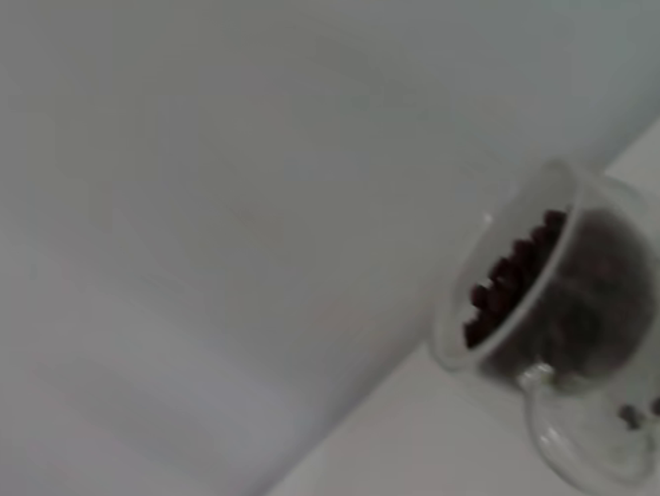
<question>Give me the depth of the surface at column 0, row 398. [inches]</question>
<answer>Roughly 25.3 inches.</answer>
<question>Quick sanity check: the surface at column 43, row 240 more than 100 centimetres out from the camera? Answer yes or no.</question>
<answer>No.</answer>
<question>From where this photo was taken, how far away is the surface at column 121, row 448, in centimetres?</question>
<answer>Roughly 66.6 centimetres.</answer>
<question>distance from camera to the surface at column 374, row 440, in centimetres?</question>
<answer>Roughly 53.4 centimetres.</answer>
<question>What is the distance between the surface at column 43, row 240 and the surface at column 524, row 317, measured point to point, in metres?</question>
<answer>Roughly 0.388 metres.</answer>
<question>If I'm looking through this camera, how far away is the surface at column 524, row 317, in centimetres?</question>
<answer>Roughly 24.8 centimetres.</answer>
